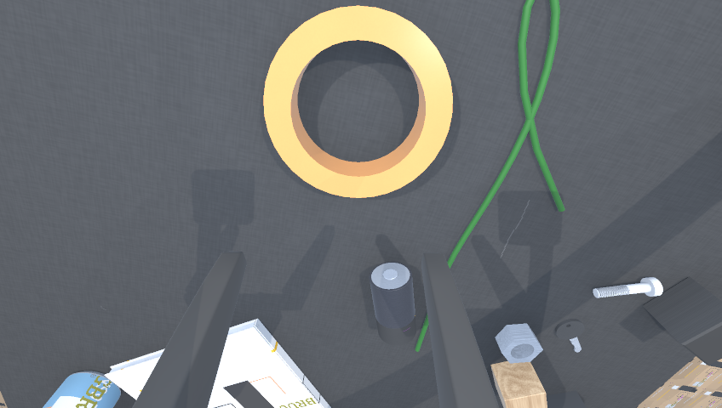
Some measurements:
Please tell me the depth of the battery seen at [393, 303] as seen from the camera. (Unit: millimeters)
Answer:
244mm.
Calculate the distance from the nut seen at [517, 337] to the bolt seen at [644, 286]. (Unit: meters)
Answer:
0.109m.
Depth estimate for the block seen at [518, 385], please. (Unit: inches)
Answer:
12.1in.
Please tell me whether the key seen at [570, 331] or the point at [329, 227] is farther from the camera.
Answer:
The key seen at [570, 331].
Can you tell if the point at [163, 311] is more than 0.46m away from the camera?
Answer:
No.
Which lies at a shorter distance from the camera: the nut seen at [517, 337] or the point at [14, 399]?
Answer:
The nut seen at [517, 337].
